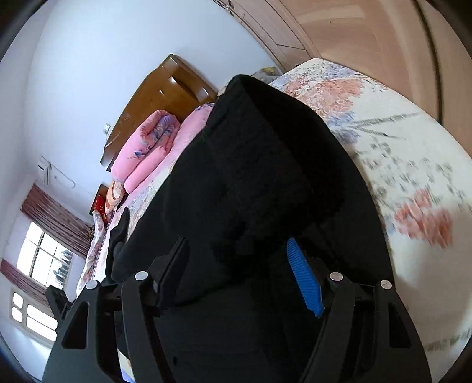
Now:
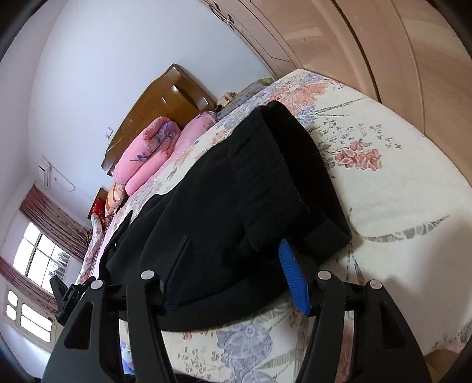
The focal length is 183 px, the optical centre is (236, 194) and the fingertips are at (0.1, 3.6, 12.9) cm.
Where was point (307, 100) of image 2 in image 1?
[339, 102]
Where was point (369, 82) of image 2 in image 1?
[430, 90]
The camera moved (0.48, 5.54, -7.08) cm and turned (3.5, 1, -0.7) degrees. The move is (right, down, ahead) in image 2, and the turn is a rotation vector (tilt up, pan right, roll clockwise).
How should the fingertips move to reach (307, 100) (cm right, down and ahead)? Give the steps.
In image 1: (339, 102)
Lens distortion: too large to triangulate
Depth: about 25.0 cm
Right of the camera: about 11.4 cm
Down from the camera: about -15.2 cm
Offset = (right, down, depth) - fingertips = (11.4, -15.2, 25.0) - (0.1, 3.6, 12.9) = (11.3, -18.8, 12.1) cm
Between the fingers? no
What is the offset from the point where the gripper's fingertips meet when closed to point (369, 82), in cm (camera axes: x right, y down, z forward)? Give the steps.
In image 1: (430, 90)
Lens distortion: too large to triangulate
Depth: about 14.2 cm
Right of the camera: about 15.8 cm
Down from the camera: about -13.3 cm
Offset = (right, down, depth) - fingertips = (15.8, -13.3, 14.2) - (0.1, 3.6, 12.9) = (15.7, -16.9, 1.3) cm
Between the fingers? no
